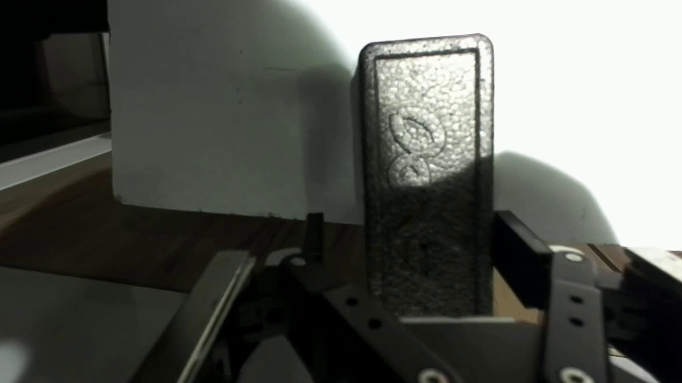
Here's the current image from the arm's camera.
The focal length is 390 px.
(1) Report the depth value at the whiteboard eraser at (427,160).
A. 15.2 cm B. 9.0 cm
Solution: A
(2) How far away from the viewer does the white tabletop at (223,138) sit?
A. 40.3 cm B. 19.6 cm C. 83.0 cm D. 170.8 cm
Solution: B
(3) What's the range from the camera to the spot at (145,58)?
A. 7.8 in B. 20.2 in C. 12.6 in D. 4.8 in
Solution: A
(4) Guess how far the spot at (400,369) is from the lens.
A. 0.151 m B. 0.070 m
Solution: B
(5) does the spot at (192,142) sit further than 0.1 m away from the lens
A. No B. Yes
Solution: B
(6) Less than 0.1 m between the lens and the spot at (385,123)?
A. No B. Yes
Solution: A
